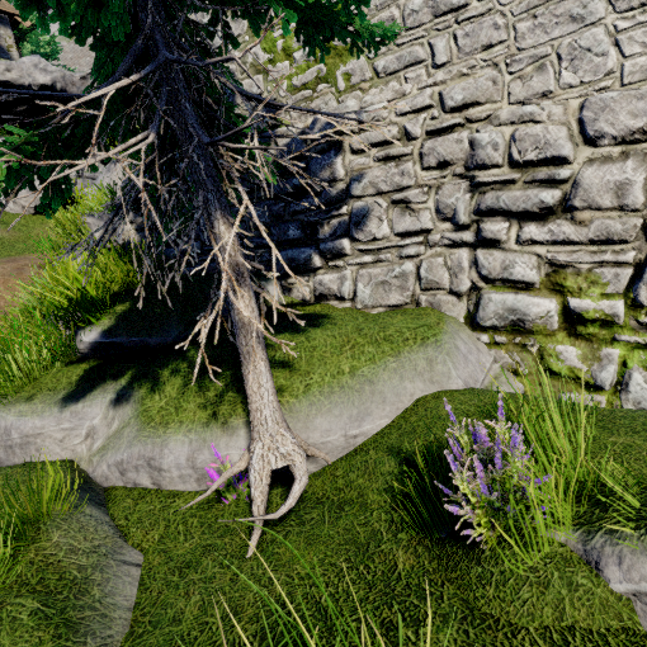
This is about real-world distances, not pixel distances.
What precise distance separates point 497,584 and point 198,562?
2.20 metres

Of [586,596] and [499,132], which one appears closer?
[586,596]

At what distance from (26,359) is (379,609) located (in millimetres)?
5115

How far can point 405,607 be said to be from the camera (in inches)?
92.9

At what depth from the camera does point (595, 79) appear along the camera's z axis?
438 centimetres

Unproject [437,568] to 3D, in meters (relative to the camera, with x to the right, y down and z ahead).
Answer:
(0.70, 1.48, 2.57)

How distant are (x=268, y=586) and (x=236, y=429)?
1609 millimetres

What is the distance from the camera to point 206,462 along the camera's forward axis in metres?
4.12

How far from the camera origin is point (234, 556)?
3.25 metres

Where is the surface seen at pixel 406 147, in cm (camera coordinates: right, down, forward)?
(113, -239, 531)

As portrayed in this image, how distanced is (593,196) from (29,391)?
22.2ft

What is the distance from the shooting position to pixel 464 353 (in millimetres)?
4542

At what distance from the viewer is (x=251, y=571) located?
303cm

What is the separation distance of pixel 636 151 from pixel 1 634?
636 cm

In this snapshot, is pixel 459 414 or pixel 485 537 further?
pixel 459 414

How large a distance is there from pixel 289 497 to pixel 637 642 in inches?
86.2

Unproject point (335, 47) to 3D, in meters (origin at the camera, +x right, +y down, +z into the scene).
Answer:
(0.19, -4.22, 5.89)

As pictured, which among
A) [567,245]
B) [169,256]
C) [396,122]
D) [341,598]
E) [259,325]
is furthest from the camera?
[169,256]

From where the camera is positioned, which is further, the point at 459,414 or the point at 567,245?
the point at 567,245

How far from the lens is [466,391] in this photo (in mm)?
4107

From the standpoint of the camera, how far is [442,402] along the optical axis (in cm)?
391

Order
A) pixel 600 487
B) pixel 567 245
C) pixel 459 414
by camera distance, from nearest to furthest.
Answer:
pixel 600 487
pixel 459 414
pixel 567 245

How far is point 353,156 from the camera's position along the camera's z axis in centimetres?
574
